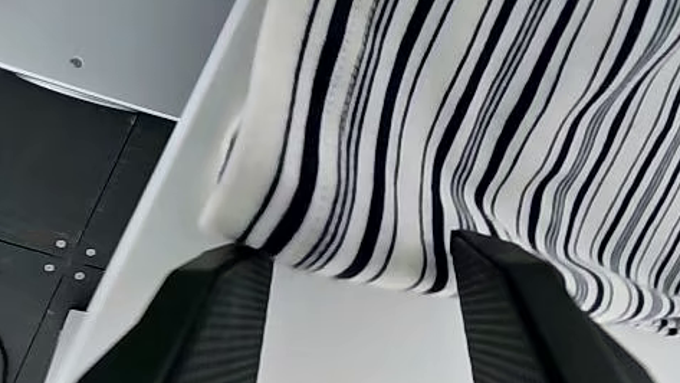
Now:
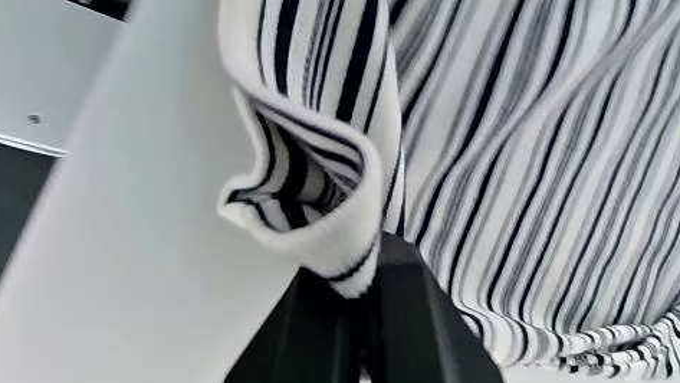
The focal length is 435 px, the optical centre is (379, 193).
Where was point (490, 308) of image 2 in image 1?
[601, 263]
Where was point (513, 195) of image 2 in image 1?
[640, 143]
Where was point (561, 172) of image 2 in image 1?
out of view
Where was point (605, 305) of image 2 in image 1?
out of view
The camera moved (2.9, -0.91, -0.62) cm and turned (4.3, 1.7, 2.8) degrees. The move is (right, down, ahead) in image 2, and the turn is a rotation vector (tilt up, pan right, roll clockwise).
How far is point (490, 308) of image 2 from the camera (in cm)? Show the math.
Same point in image 1: (601, 263)
Lens distortion: small
Corrected for the turn = (601, 263) rotated by (-4.3, -1.7, -2.8) degrees = (592, 285)
Disparity in x = 592 - 490 = 102 px
Pixels from centre = 592 - 379 = 213 px
Depth = (focal length * move right - pixels from centre * move ahead) / disparity = (435 * 2.9 - 213 * (-0.62)) / 102 = (1261.5 - (-132.06)) / 102 = 1393.56 / 102 = 13.7 cm
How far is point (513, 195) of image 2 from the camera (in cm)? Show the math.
Same point in image 1: (640, 143)
Lens distortion: small
Corrected for the turn = (640, 143) rotated by (-4.3, -1.7, -2.8) degrees = (619, 164)
Disparity in x = 619 - 513 = 106 px
Pixels from centre = 619 - 379 = 240 px
Depth = (focal length * move right - pixels from centre * move ahead) / disparity = (435 * 2.9 - 240 * (-0.62)) / 106 = (1261.5 - (-148.8)) / 106 = 1410.3 / 106 = 13.3 cm
